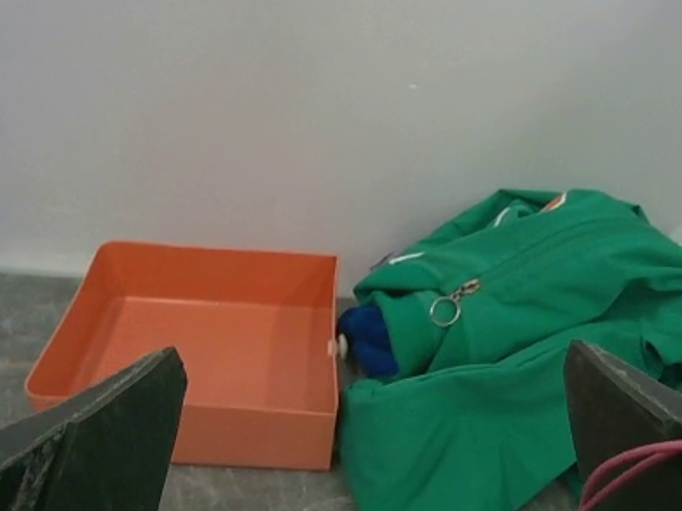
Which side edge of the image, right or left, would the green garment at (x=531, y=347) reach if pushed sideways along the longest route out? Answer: Left.
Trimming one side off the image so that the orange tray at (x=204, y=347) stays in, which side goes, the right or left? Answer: Right.
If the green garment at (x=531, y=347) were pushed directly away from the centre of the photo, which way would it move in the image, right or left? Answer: Right.
